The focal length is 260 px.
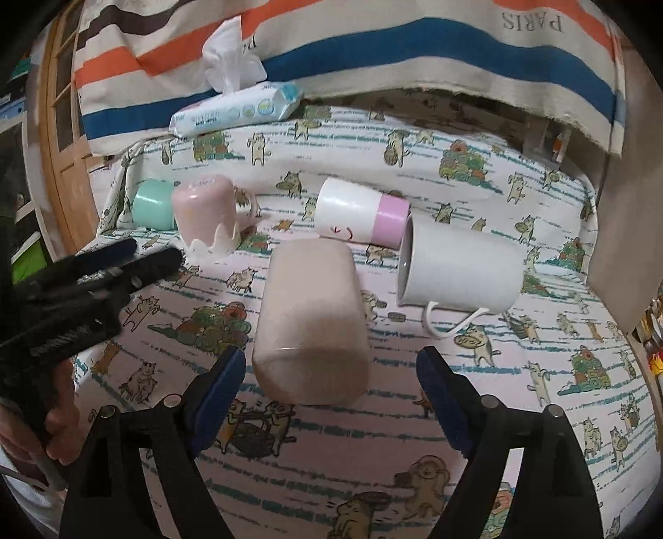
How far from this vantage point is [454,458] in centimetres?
12.1

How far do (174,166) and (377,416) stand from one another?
49.3 cm

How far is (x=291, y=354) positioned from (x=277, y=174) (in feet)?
1.019

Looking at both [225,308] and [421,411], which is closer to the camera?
[421,411]

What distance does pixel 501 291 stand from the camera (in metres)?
0.187

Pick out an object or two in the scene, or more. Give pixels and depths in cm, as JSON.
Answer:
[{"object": "pink cup", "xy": [207, 216], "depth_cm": 26.3}, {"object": "beige cup", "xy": [311, 319], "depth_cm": 13.3}, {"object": "white mug", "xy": [459, 270], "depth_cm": 18.8}, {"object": "wipes pack", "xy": [236, 110], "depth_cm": 29.8}, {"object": "white-and-pink cup", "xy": [360, 216], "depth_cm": 29.1}, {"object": "mint cup", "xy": [153, 205], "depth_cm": 34.8}]

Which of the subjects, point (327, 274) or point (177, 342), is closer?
point (327, 274)

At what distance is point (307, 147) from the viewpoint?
1.061 feet

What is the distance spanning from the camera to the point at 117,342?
18.1cm

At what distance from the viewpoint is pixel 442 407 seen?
0.258 ft

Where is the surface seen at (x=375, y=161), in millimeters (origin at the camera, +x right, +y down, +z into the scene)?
(60, -162, 320)

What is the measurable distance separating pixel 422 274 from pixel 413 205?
0.672 ft

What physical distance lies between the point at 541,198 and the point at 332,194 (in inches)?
13.58

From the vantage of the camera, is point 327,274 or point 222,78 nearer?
point 327,274

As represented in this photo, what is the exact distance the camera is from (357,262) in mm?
299

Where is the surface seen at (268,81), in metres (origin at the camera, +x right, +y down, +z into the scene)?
(-0.110, -0.346, 0.335)

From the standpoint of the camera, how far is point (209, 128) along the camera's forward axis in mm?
321

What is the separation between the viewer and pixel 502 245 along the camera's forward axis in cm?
19.1
